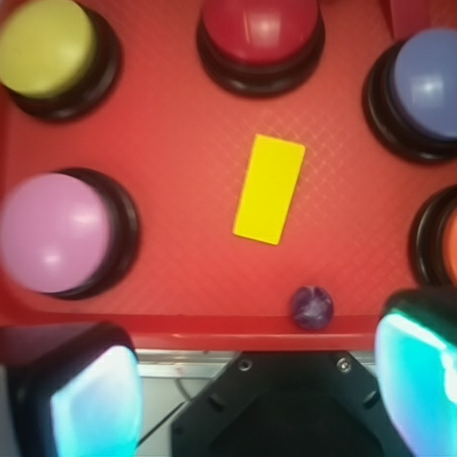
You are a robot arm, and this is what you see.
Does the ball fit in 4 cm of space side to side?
yes
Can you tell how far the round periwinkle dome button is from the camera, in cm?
18.2 cm
